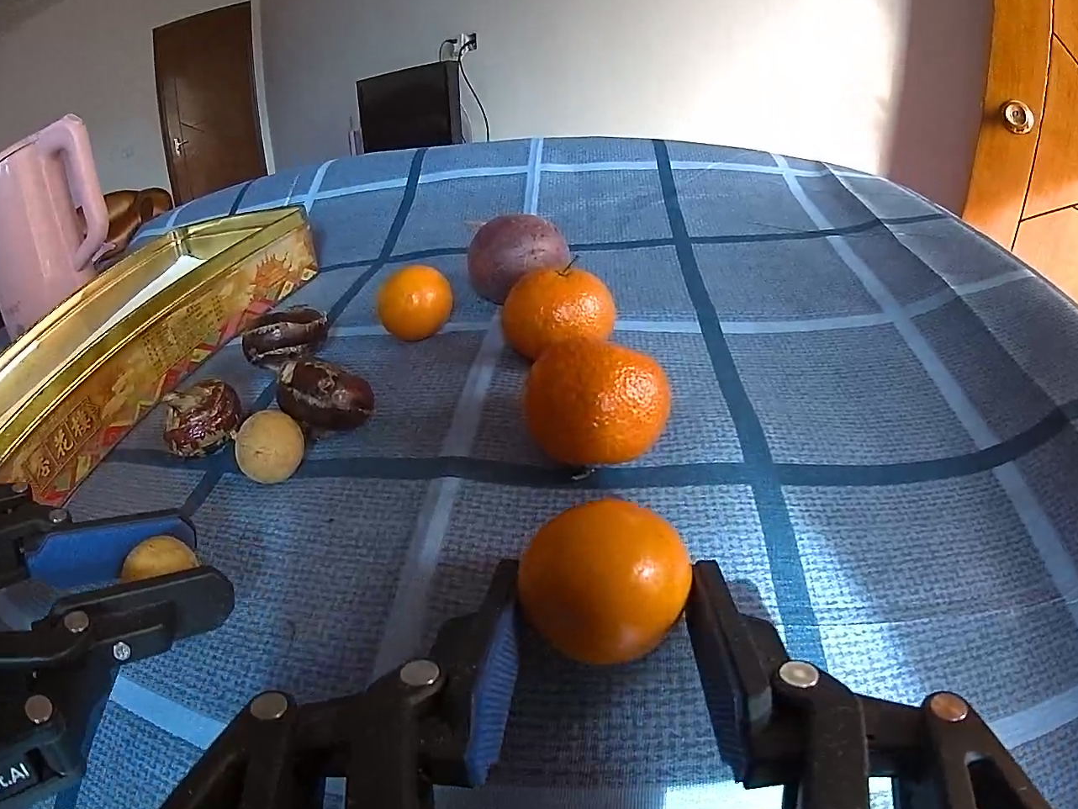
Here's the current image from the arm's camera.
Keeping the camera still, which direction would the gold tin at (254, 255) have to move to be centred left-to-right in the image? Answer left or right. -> right
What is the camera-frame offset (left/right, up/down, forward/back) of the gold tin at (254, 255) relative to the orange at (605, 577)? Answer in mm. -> left: 219 millimetres, then up: 142 millimetres, then forward: 157 millimetres
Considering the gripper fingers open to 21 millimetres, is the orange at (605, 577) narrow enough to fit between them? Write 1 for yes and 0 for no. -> 0
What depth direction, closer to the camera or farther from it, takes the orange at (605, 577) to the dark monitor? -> farther
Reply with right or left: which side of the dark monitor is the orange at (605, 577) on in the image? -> right
